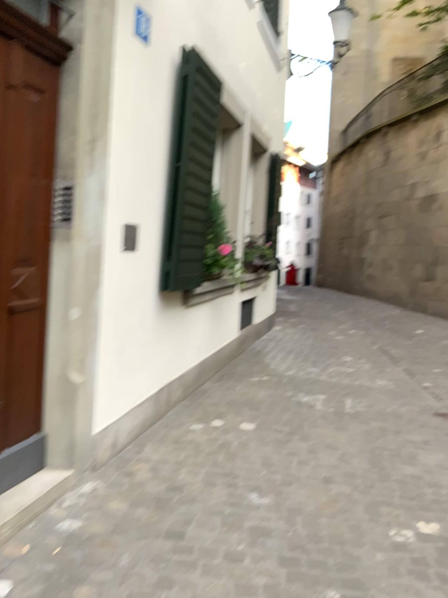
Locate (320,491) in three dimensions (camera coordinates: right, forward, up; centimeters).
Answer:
(49, 309, -98)

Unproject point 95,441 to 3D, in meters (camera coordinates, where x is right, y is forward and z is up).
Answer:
(-0.65, 3.12, -0.73)

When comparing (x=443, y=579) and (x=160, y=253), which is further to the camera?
(x=160, y=253)

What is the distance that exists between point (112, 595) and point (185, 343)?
7.27ft

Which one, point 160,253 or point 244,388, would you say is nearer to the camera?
point 160,253

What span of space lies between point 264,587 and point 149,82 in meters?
2.59

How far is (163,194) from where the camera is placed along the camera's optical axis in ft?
11.8

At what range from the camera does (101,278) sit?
2.97 m

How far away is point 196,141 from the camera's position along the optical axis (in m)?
3.82

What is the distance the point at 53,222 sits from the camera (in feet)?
8.94

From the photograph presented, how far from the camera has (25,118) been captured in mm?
2503

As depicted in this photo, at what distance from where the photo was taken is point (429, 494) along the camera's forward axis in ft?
10.1

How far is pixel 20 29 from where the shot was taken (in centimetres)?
233

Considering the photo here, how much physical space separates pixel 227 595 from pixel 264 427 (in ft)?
6.16

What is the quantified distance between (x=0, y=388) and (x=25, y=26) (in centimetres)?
145

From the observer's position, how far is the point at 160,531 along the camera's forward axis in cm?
252

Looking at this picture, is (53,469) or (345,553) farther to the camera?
(53,469)

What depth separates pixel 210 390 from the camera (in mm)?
4626

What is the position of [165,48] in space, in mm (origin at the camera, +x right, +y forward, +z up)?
(-338, 3468, 1460)

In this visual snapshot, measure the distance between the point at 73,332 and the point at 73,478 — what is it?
26.3 inches

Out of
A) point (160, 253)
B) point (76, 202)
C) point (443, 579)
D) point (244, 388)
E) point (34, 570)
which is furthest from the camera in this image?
point (244, 388)

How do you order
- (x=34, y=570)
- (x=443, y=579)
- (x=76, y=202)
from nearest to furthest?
(x=34, y=570), (x=443, y=579), (x=76, y=202)

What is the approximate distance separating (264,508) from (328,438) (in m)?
1.10
